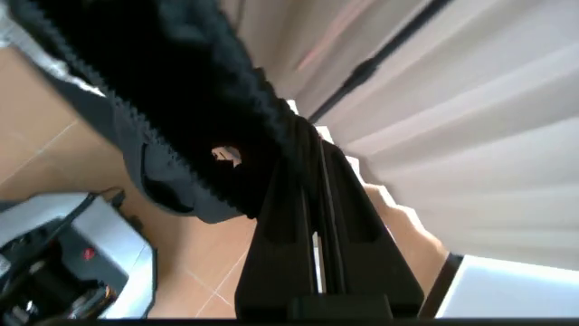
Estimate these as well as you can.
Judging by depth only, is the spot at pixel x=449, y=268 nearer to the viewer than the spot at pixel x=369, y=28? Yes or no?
no
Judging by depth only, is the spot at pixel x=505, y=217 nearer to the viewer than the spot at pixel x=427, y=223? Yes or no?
yes
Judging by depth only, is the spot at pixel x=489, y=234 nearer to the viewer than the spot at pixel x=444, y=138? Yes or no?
no
